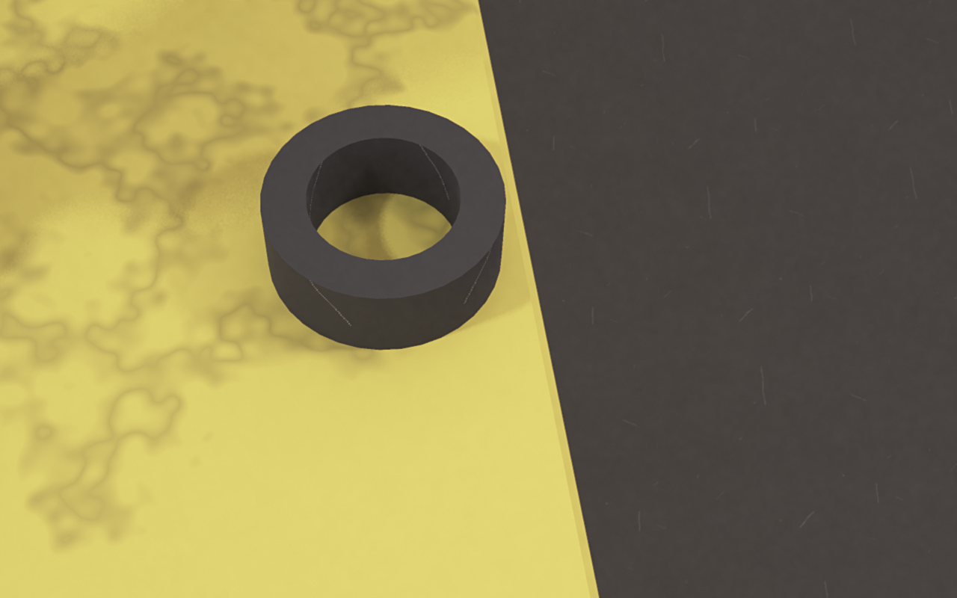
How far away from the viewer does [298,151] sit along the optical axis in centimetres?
30.1

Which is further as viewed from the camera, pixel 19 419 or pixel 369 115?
pixel 369 115

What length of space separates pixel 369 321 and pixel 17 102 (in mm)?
108

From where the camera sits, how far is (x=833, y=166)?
1.167 meters

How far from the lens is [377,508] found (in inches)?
10.89

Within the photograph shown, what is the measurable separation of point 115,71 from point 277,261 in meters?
0.080

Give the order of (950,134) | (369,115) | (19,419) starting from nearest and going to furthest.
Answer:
1. (19,419)
2. (369,115)
3. (950,134)

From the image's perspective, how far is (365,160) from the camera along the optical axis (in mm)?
309

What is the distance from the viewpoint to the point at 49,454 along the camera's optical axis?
11.05 inches

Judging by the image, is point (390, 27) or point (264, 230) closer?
point (264, 230)

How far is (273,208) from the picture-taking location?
0.960 feet

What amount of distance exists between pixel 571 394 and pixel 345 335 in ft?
2.467

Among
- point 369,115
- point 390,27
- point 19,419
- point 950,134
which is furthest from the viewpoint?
point 950,134

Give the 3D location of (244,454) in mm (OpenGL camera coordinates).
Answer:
(-46, -31, -282)

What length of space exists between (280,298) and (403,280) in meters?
0.033

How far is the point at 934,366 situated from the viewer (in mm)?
1061

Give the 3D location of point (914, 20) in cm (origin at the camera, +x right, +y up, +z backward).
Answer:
(38.5, 24.6, -126.4)

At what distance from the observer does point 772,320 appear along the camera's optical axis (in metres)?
1.080

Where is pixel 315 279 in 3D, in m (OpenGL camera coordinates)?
(-0.032, 0.004, -0.283)

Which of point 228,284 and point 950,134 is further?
point 950,134

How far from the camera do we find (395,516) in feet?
0.905

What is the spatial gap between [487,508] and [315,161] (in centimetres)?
8.1
